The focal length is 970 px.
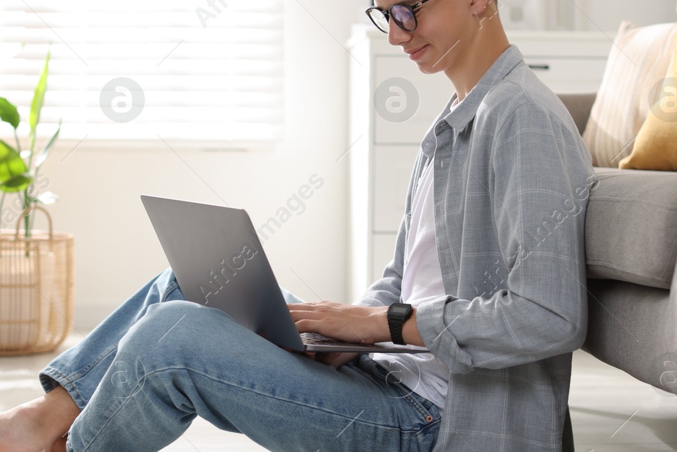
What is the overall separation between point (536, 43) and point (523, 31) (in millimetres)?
57

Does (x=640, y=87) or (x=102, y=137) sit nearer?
(x=640, y=87)

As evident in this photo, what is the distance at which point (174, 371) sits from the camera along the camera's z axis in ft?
4.08

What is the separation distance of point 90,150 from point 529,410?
249cm

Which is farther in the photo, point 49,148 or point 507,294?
point 49,148

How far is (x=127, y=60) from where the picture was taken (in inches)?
135

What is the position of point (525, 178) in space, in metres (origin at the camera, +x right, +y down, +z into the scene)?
(0.22, -0.06, 1.17)

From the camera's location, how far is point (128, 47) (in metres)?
3.42

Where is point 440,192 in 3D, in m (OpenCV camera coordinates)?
(0.14, -0.04, 1.32)

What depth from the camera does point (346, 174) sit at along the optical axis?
11.6ft

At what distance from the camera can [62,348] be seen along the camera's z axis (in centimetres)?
292

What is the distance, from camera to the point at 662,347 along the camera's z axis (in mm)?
1173

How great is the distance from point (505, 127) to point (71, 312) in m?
2.10

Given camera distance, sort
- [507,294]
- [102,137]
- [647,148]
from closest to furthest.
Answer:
[507,294]
[647,148]
[102,137]

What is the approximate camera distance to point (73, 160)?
3.42 m

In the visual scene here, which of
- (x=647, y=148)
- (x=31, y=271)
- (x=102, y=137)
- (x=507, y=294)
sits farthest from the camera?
(x=102, y=137)

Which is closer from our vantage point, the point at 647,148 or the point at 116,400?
the point at 116,400

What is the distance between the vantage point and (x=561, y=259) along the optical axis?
3.85 ft

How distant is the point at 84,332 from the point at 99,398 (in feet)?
6.97

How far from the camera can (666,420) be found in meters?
2.11

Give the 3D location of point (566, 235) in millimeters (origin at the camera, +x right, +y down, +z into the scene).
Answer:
(270, 12, 1177)

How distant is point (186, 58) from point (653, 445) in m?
2.19

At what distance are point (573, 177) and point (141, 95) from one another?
2.45 m
